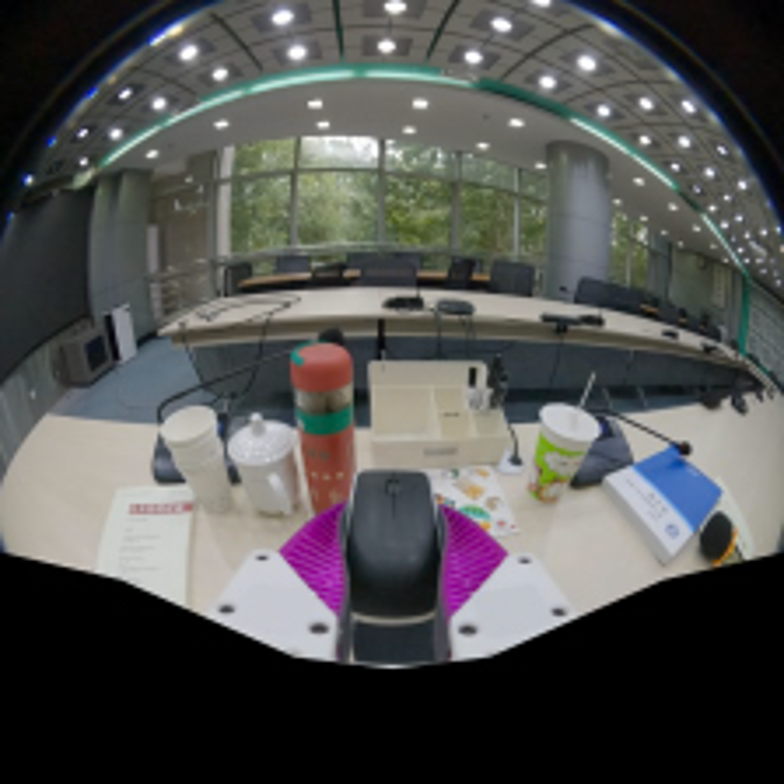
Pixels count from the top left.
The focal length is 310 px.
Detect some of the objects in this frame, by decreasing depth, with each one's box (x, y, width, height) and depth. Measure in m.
1. black desk microphone: [539, 315, 67, 17]; 1.496 m
2. beige desk organizer box: [368, 360, 143, 109]; 0.503 m
3. colorful sticker sheet: [427, 466, 91, 73]; 0.432 m
4. green paper cup: [528, 402, 74, 102]; 0.341 m
5. white lidded mug: [228, 413, 73, 101]; 0.326 m
6. white cup: [161, 406, 70, 105]; 0.296 m
7. red thermos bottle: [290, 343, 67, 171]; 0.291 m

